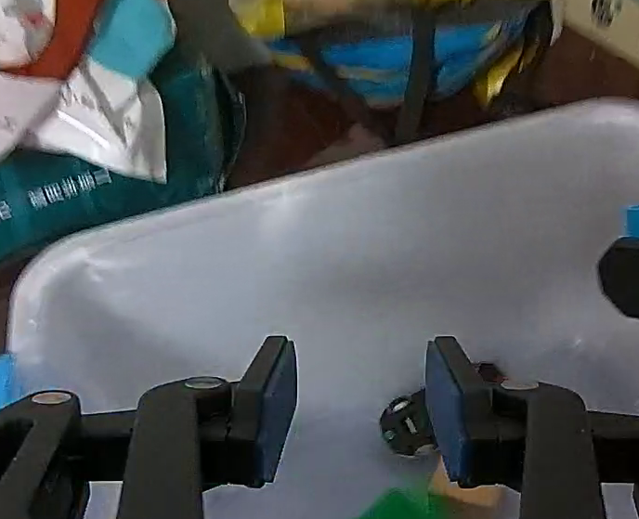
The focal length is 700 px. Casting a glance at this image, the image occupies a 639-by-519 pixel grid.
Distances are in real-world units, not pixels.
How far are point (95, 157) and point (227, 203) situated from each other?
6.39 inches

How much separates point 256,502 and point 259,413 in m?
0.23

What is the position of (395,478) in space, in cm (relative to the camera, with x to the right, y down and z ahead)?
(3.6, 10.7, 32.4)

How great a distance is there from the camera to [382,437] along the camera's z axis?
1.117 ft

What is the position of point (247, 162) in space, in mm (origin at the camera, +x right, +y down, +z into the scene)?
(-59, -79, 562)

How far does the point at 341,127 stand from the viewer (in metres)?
0.58

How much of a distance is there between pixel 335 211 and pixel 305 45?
262mm

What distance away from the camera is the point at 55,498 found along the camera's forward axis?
8.0 centimetres

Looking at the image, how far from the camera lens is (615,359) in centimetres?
34.4

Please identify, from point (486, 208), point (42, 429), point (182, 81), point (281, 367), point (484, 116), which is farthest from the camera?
point (484, 116)

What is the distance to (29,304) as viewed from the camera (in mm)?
228

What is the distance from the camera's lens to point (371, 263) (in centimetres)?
29.2

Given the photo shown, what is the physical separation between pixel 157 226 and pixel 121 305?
3.5 centimetres

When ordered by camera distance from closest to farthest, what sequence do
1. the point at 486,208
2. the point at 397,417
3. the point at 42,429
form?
the point at 42,429 < the point at 486,208 < the point at 397,417

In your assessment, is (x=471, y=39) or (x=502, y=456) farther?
(x=471, y=39)

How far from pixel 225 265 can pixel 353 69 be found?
10.65 inches

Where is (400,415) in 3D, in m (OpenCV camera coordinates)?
(0.039, 0.076, 0.329)

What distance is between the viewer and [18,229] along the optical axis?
1.512 feet

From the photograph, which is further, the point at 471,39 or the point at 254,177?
the point at 254,177

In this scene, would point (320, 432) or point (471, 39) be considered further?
point (471, 39)

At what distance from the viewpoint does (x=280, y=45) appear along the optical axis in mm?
517

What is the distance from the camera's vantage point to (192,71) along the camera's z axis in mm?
451

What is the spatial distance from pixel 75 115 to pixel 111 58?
44 millimetres
